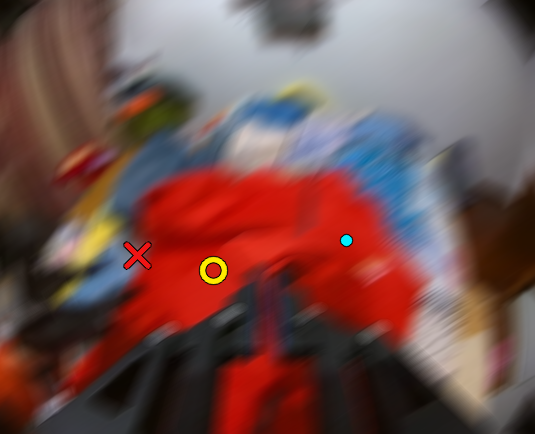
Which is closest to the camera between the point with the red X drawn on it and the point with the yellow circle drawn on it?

The point with the yellow circle drawn on it.

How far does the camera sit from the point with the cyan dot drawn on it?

0.303 m.

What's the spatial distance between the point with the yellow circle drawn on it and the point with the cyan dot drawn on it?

0.209 m.

